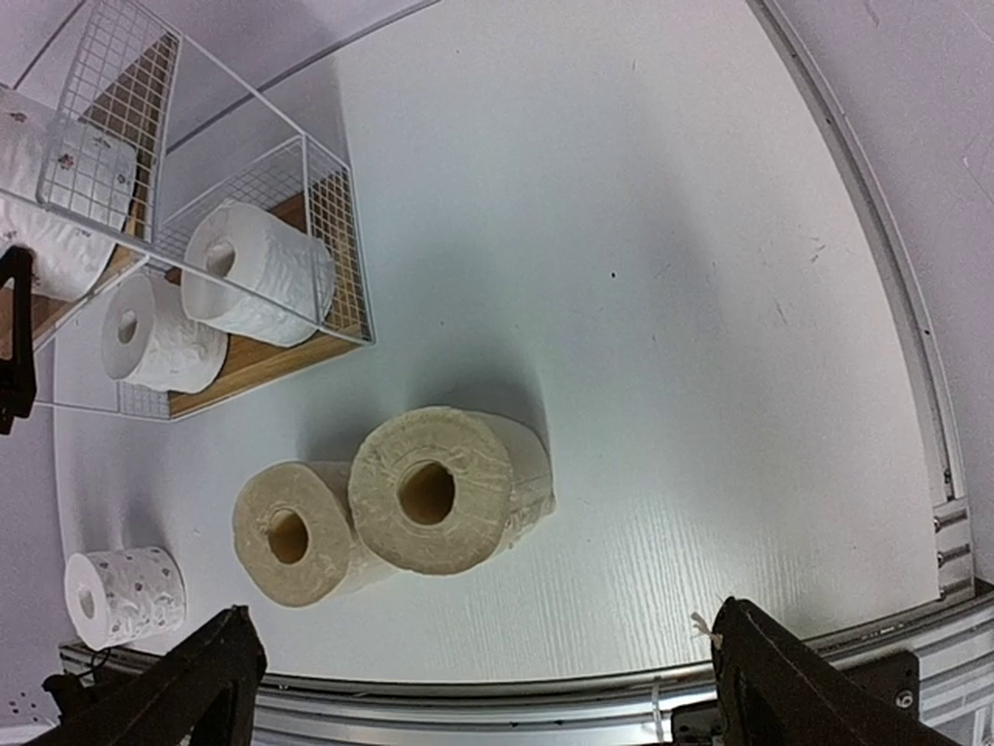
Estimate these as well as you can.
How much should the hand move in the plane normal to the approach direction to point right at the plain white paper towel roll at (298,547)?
13.9 centimeters to the left, 19.5 centimeters down

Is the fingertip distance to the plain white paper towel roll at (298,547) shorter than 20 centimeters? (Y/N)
N

